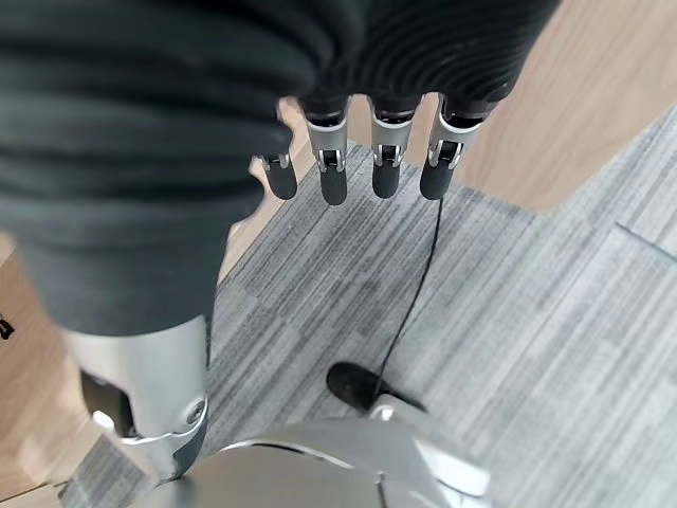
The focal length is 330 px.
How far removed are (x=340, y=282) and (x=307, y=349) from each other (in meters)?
0.135

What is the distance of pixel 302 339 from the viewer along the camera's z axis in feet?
1.966

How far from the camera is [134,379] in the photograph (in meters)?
0.068

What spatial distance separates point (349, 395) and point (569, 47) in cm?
50.8

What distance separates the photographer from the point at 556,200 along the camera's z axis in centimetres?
48.3

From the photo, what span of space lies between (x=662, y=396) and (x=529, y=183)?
40.0cm

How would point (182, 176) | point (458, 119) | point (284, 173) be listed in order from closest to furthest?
point (182, 176) < point (458, 119) < point (284, 173)

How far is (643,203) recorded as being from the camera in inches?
22.06

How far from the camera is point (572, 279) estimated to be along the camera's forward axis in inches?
21.86

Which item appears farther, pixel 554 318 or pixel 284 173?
pixel 554 318

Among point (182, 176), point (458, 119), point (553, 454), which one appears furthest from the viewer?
point (553, 454)

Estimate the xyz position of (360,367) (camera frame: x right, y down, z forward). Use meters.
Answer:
(0.068, 0.170, 0.574)

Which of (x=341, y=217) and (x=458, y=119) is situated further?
(x=341, y=217)

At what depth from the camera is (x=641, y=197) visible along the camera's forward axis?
0.562 metres

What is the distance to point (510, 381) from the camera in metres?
0.545

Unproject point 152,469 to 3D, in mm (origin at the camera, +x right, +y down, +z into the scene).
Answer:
(-48, 57, 96)

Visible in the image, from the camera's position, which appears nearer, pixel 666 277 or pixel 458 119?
pixel 458 119

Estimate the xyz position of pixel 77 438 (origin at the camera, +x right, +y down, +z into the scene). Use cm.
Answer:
(-41.3, 28.9, 56.8)

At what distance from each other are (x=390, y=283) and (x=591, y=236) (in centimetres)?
34.3

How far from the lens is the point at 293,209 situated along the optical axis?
63.7 cm

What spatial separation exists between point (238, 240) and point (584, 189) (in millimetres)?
609

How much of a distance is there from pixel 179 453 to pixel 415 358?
0.526m

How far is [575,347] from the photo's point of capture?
1.769 feet
